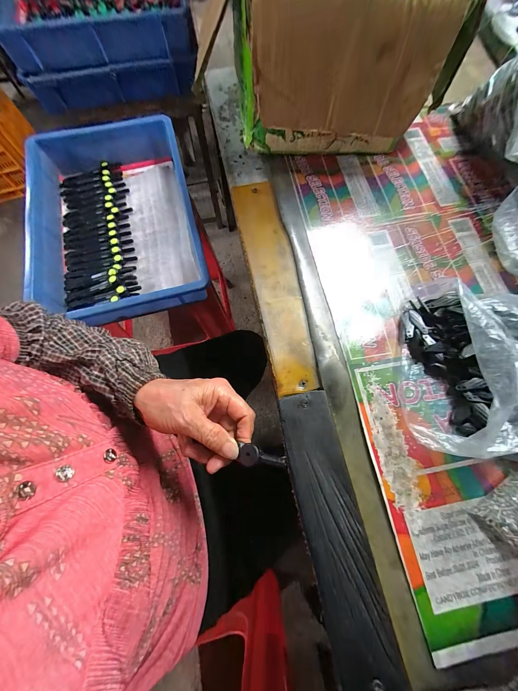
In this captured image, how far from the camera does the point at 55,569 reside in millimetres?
157

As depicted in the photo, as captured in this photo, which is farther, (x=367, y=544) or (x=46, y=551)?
(x=367, y=544)

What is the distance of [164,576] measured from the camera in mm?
247

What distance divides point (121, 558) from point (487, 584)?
30.1cm

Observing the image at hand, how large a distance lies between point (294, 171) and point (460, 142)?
0.865 ft

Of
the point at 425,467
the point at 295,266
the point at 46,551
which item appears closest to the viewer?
the point at 46,551

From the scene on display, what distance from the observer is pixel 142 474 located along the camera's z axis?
0.905 ft

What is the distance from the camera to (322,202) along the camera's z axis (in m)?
0.333

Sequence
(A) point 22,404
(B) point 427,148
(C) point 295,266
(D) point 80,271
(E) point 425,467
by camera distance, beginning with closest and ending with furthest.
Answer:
(A) point 22,404
(E) point 425,467
(C) point 295,266
(B) point 427,148
(D) point 80,271

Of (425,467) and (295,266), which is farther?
(295,266)

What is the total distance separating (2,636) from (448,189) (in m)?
0.580

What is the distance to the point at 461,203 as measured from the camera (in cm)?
32.8

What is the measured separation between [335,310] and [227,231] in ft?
3.344

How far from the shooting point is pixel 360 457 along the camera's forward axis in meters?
0.230

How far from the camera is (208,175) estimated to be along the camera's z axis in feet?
3.759

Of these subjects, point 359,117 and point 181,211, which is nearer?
point 359,117

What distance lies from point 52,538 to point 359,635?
23.3 centimetres

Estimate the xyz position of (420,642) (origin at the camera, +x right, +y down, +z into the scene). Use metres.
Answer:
(0.129, 0.235, 0.188)

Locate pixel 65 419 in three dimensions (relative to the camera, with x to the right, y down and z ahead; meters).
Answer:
(-0.172, 0.066, 0.219)

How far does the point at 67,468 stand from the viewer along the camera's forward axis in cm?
20.0

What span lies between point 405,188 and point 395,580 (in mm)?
447

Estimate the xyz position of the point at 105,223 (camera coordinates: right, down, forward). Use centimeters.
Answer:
(-32.8, -26.3, 53.1)

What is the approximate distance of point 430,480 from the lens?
0.224 m
